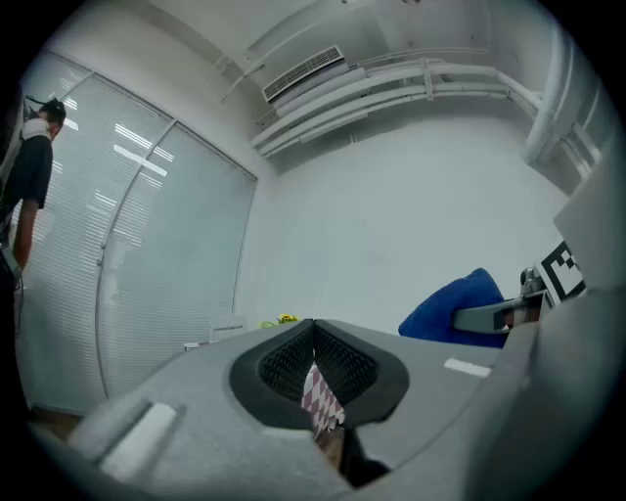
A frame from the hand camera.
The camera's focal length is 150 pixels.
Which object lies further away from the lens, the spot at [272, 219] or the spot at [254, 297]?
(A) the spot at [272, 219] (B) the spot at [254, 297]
(A) the spot at [272, 219]
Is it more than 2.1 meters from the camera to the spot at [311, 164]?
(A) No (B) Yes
(A) No
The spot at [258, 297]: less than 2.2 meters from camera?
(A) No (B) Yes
(B) Yes
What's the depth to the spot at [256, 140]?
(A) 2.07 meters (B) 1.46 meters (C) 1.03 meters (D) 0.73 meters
(B) 1.46 meters
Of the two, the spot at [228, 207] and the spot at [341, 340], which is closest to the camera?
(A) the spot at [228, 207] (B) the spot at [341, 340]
(B) the spot at [341, 340]
